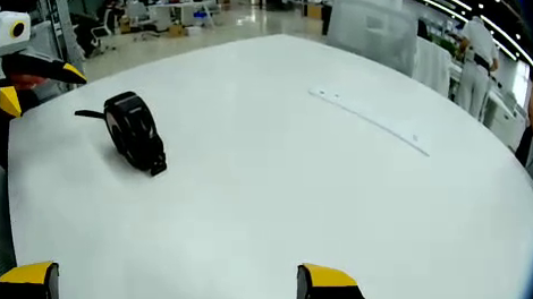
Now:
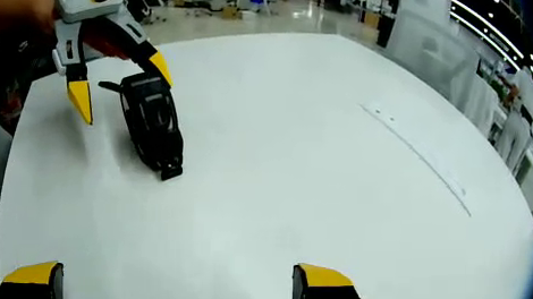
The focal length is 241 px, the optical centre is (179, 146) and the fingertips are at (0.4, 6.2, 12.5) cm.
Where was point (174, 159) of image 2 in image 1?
[158, 157]
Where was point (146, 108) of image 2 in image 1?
[131, 118]
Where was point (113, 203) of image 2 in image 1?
[109, 203]
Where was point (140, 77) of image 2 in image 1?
[121, 97]
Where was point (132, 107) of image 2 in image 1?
[118, 120]
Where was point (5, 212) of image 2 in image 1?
[16, 229]
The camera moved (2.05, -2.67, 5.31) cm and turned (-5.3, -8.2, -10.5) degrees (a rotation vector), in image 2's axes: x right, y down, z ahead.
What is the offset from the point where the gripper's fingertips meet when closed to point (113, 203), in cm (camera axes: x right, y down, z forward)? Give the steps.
Match in image 1: (109, 203)
Lens distortion: small
Corrected for the turn = (109, 203) rotated by (5.3, 8.2, 10.5) degrees = (139, 169)
Parallax in y = 169 - 203 = -34 px
Pixels from centre = 169 - 146 = 23 px
Depth = (focal length * move down - pixels from centre * move ahead) / parallax = (241 * (-2.67) - 23 * 5.31) / (-34) = (-643.47 - 122.13) / (-34) = -765.6 / (-34) = 22.5 cm
Right of the camera ~ -6.4 cm
Down from the camera ~ 5.6 cm
Offset = (right, down, depth) - fingertips = (-6.4, 5.6, 22.5) - (0.4, 6.2, 12.5) = (-6.8, -0.6, 10.0) cm
Is that point where the fingertips would close? no
